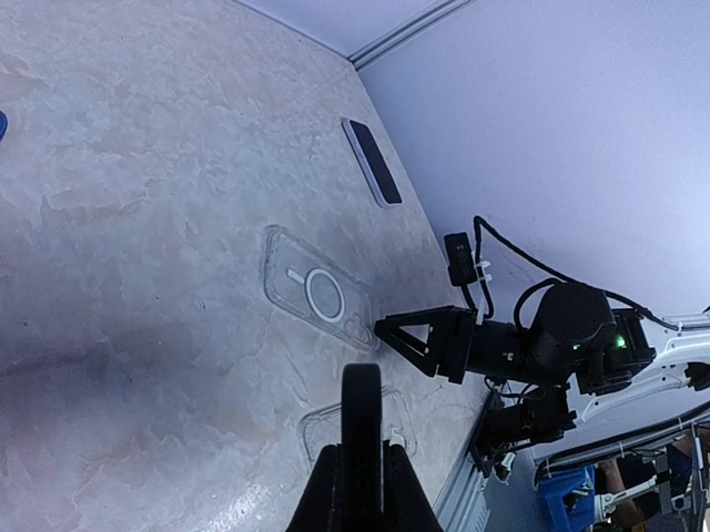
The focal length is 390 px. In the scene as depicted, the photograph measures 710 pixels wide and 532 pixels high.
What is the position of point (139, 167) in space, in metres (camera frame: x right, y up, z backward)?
(-0.158, 0.072, -0.249)

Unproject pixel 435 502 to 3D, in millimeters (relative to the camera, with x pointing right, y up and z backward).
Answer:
(92, -274, -392)

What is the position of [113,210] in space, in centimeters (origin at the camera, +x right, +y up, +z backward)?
(-15.9, 3.7, -22.1)

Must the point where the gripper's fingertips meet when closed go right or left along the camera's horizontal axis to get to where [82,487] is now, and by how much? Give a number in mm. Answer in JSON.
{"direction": "left", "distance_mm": 140}

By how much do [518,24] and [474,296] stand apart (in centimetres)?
61.7

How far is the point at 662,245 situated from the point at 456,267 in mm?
525

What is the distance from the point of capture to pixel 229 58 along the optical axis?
1.292ft

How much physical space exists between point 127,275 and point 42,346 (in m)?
0.073

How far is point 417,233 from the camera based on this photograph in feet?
2.180

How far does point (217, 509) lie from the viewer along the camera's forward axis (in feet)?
0.656

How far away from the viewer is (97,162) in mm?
219

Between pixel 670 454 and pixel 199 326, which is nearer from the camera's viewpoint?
pixel 199 326

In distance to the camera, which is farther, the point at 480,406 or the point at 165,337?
the point at 480,406

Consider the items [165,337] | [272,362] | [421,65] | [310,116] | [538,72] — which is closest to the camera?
[165,337]

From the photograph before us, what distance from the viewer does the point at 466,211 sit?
76.7cm

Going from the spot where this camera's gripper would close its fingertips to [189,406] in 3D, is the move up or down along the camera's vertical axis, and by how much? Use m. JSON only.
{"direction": "down", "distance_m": 0.036}

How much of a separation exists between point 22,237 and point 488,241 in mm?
740

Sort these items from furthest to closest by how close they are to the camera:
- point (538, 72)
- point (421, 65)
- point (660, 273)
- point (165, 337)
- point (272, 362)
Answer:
point (421, 65)
point (538, 72)
point (660, 273)
point (272, 362)
point (165, 337)

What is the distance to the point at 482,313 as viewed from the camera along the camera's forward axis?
368 mm

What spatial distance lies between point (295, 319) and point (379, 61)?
701mm

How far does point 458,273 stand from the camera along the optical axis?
1.258 feet

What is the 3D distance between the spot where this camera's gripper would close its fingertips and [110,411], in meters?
0.160

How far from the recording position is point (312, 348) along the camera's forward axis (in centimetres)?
33.6

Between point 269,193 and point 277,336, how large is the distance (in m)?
0.142

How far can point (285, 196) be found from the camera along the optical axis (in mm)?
387

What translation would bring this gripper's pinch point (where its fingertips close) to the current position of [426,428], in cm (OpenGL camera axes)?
(8.3, -14.3, -34.5)

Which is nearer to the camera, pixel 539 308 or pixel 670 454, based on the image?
pixel 539 308
